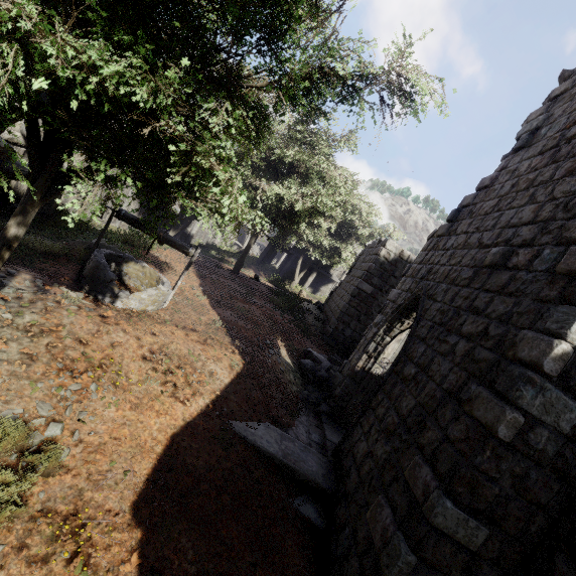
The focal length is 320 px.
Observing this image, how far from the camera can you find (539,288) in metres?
4.18

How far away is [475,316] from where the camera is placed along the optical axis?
16.6 ft

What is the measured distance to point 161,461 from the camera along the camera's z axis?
4559mm

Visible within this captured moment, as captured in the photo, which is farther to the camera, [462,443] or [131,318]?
[131,318]

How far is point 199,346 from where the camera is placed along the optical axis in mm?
7047

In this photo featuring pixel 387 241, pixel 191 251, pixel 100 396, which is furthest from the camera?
pixel 387 241

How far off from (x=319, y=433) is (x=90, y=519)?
5.12 meters

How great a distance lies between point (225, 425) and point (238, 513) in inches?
58.0

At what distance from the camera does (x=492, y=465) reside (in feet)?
11.8

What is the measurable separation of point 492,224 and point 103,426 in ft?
24.6

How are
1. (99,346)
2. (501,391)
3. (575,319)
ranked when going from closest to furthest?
1. (575,319)
2. (501,391)
3. (99,346)

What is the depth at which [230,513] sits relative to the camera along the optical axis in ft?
14.8

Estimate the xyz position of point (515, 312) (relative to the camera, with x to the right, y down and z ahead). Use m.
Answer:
(3.02, 0.33, 4.33)

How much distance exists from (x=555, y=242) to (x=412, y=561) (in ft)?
14.4

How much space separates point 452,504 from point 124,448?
4.16 m

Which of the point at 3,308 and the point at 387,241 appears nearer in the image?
the point at 3,308

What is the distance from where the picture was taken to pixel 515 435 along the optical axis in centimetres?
351

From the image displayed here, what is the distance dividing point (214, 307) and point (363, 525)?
23.7 ft

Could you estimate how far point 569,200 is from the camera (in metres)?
4.61

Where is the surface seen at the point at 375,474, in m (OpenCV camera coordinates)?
(1.37, 2.95, 5.12)

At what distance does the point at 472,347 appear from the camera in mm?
4710

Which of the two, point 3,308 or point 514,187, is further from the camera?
point 514,187

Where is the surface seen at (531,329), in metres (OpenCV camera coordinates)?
(2.92, 0.50, 3.92)
